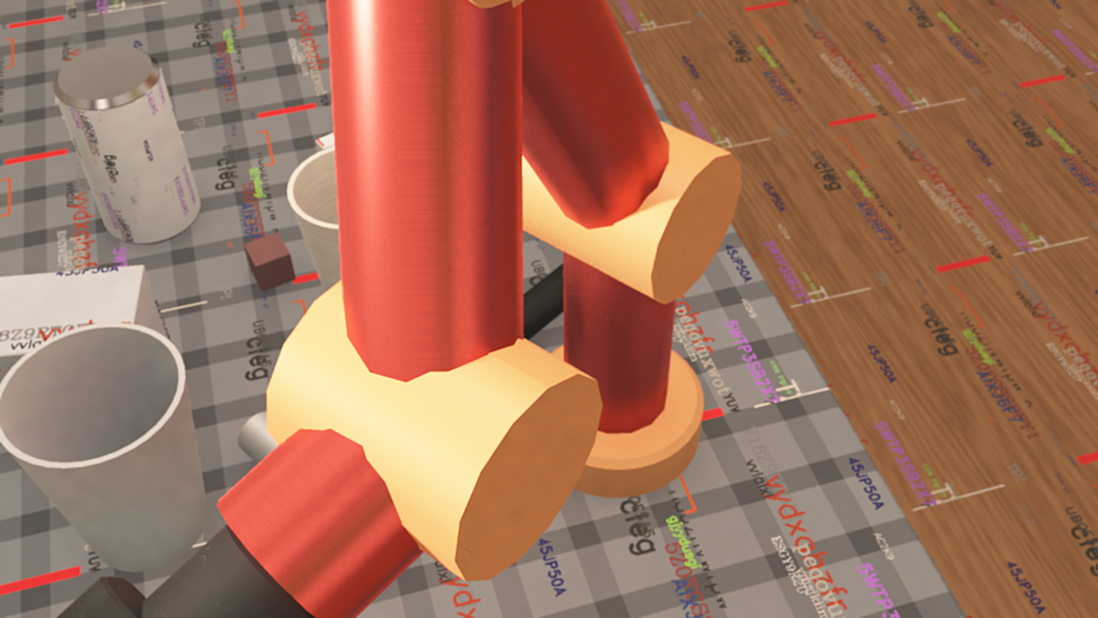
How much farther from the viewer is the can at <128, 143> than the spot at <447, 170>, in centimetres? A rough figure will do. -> Close to 41 cm.
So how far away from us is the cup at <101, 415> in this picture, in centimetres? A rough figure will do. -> Approximately 65 cm.
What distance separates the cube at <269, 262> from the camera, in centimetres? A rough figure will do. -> Its depth is about 78 cm.
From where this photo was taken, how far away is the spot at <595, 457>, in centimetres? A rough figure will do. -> The depth is 65 cm.
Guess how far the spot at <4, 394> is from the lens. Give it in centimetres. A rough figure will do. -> Maybe 59 cm.
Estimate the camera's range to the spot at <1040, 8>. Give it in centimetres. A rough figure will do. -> 215 cm, roughly.
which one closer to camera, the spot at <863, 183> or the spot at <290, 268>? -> Pretty sure it's the spot at <290, 268>.
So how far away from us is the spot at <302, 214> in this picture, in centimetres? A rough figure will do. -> 69 cm.
